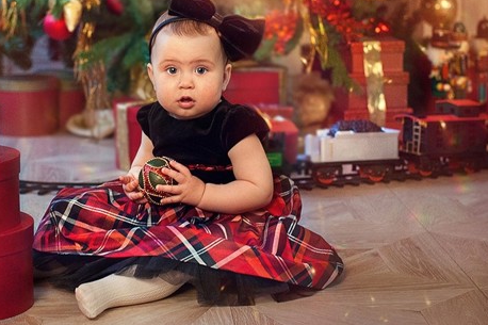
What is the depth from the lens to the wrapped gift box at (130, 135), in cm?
242.8
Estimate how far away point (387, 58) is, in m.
2.473
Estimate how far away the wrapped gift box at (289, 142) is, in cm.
233.2
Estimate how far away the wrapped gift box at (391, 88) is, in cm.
247.9
